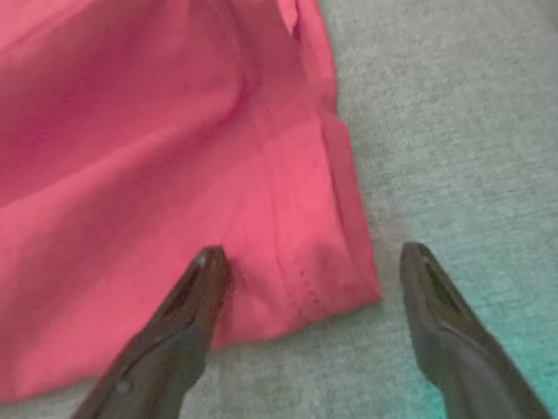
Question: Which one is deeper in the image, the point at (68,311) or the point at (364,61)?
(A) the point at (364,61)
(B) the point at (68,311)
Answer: (A) the point at (364,61)

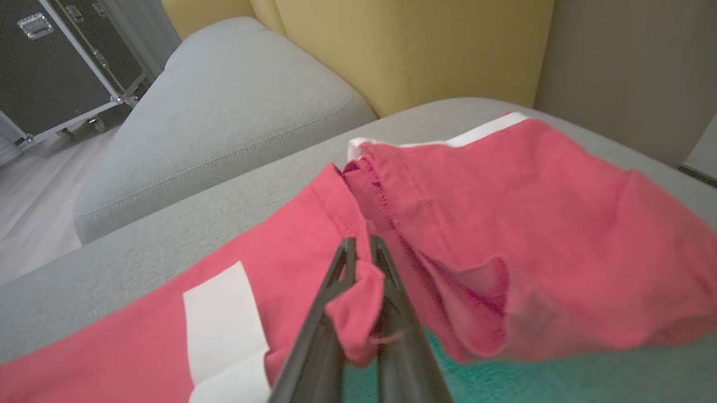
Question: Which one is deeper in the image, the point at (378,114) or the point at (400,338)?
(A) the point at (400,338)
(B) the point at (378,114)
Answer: (B) the point at (378,114)

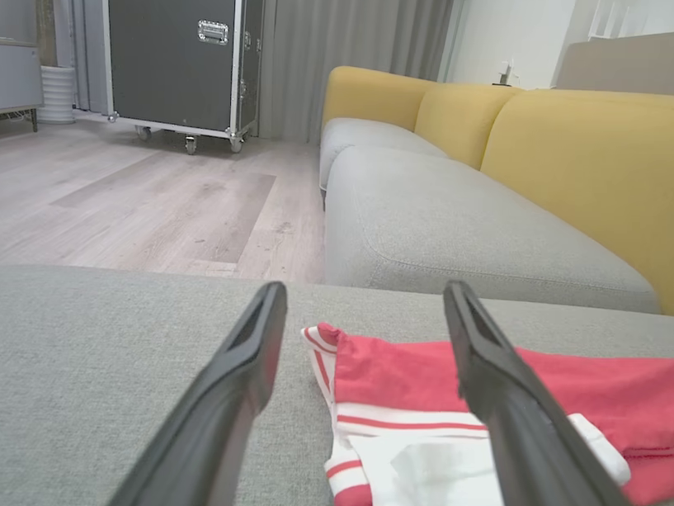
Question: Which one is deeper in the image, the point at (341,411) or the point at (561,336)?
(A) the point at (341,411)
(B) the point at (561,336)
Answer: (B) the point at (561,336)

